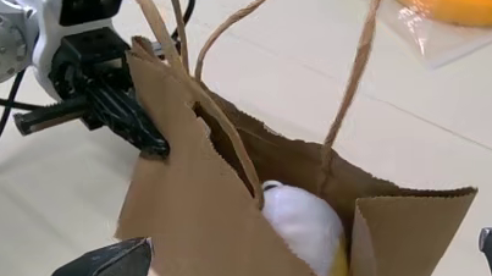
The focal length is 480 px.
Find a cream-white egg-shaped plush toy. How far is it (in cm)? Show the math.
Location: (305, 233)
Endpoints: (267, 181), (348, 269)
Apparent size = √((348 − 267)² + (269 − 181)²) = 120 px
Physical size ≈ 5.4 cm
Depth = focal length × physical size ÷ apparent size = 480 × 5.4 ÷ 120 = 21.6 cm
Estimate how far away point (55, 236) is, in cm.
36.4
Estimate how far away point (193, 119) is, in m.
0.219
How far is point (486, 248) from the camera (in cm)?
10.1
